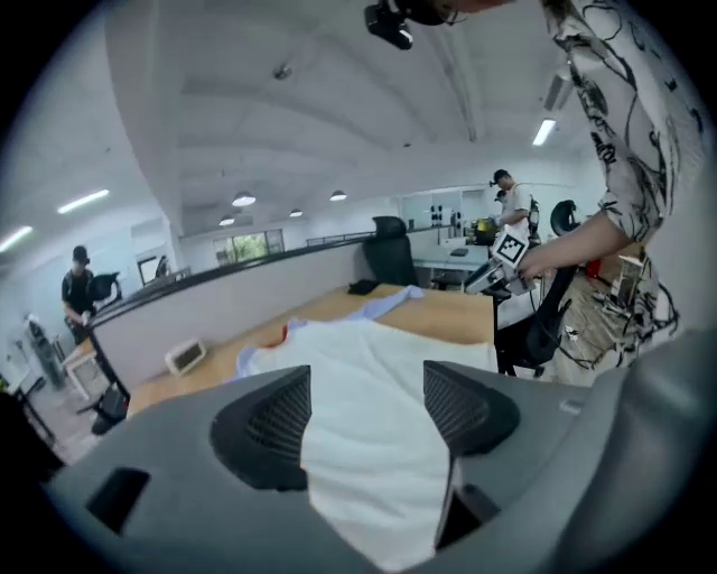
Q: Do you have the shirt in sight?
A: Yes
Q: What is the depth value of the spot at pixel <427, 255> (mm)?
A: 1717 millimeters
Q: What is the depth value of the spot at pixel <485, 311> (mm)?
A: 549 millimeters
